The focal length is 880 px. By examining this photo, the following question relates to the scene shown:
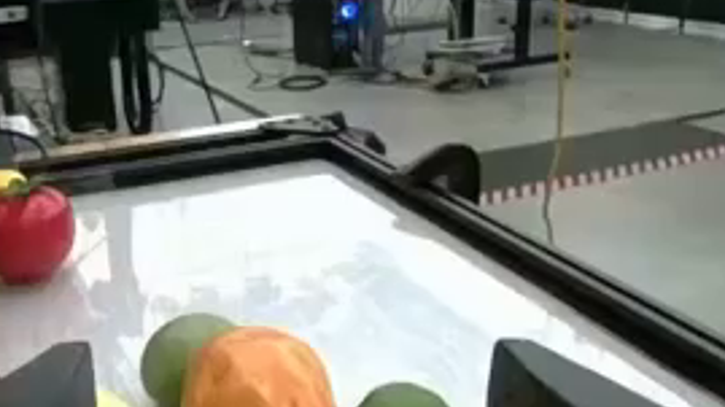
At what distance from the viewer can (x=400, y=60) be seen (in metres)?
5.772

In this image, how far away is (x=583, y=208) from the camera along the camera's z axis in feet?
11.355

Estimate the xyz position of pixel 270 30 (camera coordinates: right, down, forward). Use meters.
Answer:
(-0.608, -1.116, 5.670)

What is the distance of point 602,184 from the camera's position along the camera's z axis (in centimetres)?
373.3

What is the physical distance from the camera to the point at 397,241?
649 millimetres

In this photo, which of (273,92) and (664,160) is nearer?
(664,160)

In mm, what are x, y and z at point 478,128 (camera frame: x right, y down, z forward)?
(543, -365, 4431)

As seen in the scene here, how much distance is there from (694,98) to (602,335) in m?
4.872

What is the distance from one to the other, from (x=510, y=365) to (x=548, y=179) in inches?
144.83

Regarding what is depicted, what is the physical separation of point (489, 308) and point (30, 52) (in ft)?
1.204

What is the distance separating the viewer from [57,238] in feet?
1.771

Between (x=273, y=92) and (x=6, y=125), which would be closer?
(x=6, y=125)

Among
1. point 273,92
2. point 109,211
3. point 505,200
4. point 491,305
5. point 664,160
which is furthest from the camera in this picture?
point 273,92

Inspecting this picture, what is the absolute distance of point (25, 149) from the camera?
83.2cm

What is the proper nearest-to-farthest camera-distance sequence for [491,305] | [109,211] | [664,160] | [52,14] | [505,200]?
1. [491,305]
2. [109,211]
3. [52,14]
4. [505,200]
5. [664,160]

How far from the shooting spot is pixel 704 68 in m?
5.656

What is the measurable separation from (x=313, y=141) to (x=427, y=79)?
4.625 metres

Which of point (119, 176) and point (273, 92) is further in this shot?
point (273, 92)

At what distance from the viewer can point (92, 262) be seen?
60.6cm

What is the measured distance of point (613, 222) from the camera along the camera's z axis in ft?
10.940

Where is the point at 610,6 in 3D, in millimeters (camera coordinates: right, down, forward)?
(1712, -1387, 6587)

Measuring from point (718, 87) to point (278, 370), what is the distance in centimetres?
537.2

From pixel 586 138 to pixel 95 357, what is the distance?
4089 millimetres
